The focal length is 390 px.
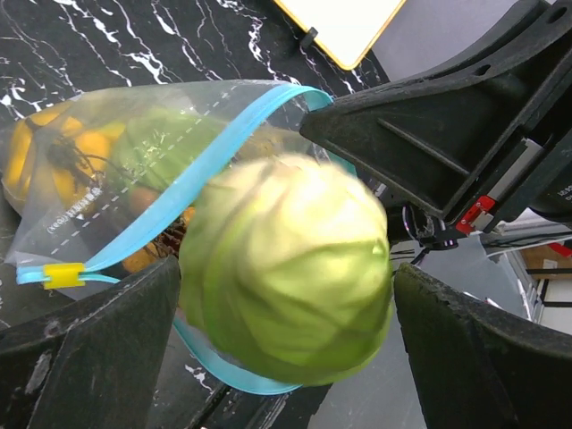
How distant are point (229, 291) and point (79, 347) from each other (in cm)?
6.1

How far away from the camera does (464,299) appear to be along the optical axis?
0.324 ft

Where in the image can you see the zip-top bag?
[88, 179]

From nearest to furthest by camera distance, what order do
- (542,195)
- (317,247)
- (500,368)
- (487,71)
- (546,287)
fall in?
(500,368), (317,247), (487,71), (542,195), (546,287)

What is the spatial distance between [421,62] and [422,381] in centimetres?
69.7

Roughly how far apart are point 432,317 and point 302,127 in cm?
11.1

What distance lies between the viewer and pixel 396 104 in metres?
0.174

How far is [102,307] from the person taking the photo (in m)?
0.094

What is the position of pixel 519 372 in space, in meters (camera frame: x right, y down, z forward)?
(0.040, 0.027, 0.065)

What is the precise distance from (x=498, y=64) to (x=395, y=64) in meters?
0.619

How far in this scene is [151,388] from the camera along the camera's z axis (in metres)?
0.122

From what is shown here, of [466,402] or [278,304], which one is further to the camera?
[278,304]

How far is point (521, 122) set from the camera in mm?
158

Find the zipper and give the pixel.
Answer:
[214,152]

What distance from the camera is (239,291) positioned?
0.135 metres

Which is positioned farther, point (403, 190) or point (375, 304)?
point (403, 190)

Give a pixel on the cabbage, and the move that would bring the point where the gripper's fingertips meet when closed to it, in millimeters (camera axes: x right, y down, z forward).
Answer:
(286, 269), offset (1, -2, -22)

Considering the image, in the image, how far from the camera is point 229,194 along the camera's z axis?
14.6cm

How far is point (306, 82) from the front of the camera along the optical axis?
22.75 inches

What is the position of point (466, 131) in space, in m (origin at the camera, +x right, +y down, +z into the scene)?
(0.082, -0.037, 0.173)
